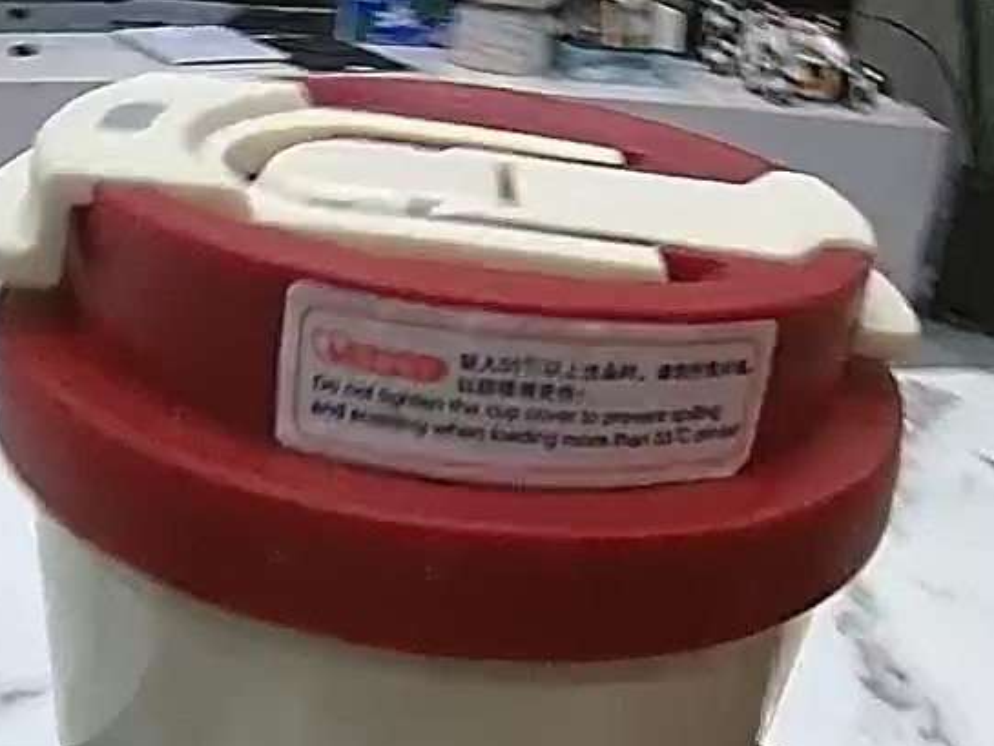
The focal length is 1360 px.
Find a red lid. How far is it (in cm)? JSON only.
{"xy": [217, 394], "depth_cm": 9.6}
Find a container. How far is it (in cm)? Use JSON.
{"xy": [451, 444], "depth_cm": 9.3}
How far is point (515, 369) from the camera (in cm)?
9.1
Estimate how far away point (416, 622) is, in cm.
9.4
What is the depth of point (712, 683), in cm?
10.6
